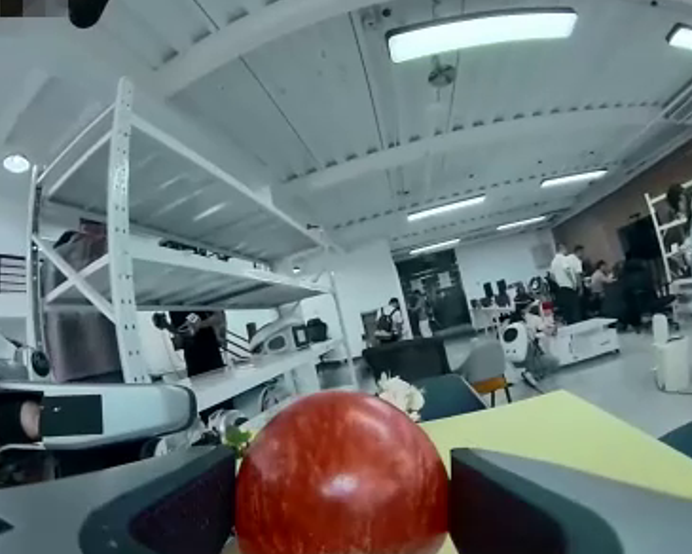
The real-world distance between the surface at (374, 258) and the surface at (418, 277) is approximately 0.94 m.
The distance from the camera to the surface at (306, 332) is 1.97 m.
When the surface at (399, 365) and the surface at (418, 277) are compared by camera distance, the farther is the surface at (418, 277).
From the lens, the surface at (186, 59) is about 1.41 m away.
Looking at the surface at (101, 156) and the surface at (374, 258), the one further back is the surface at (374, 258).
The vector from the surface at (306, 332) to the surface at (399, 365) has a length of 0.72 m.
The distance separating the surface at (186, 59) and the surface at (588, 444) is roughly 2.45 m.
